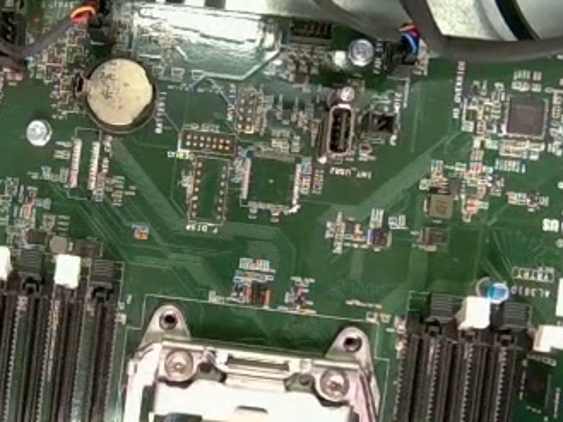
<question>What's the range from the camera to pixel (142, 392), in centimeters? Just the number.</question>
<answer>19.8</answer>
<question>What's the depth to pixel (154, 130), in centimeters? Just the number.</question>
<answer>20.6</answer>
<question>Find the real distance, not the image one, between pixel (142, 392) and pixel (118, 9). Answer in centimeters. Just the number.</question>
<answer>11.8</answer>
